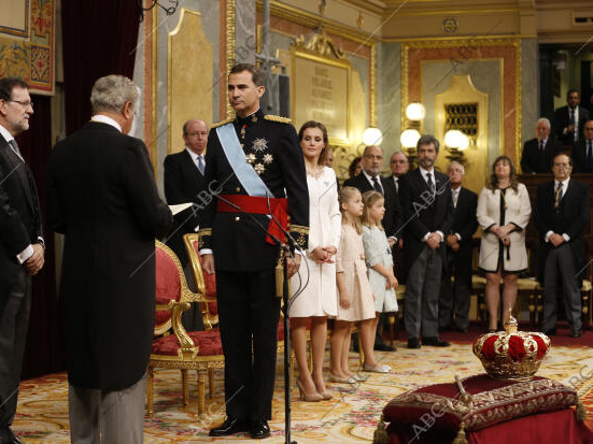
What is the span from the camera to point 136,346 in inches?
119

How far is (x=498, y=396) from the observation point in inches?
144

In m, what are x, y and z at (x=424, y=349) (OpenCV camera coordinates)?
(1.01, 1.01, 7.13)

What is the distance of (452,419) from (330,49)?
26.9 feet

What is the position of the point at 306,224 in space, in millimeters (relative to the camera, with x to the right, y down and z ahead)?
(45, 10, 4160)

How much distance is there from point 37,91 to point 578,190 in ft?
15.0

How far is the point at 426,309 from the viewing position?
738cm

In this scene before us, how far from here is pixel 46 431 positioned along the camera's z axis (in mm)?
4349

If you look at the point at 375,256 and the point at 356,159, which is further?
the point at 356,159

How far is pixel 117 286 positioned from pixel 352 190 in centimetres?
282

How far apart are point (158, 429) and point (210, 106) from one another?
3.43 m

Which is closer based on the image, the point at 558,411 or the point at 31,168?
the point at 558,411

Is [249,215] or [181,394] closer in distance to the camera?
[249,215]

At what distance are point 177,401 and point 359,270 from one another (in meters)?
1.42

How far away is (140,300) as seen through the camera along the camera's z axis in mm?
3056

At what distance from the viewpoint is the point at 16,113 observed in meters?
3.92

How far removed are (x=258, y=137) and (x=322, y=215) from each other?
3.07ft

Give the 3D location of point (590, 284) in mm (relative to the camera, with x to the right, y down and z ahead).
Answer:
(2657, 564, 8138)

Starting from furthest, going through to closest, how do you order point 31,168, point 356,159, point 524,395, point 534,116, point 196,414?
point 534,116, point 356,159, point 31,168, point 196,414, point 524,395

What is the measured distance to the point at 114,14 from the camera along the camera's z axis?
5.92m

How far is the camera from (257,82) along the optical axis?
412 cm

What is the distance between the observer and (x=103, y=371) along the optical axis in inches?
117

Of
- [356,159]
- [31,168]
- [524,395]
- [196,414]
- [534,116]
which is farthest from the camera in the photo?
[534,116]
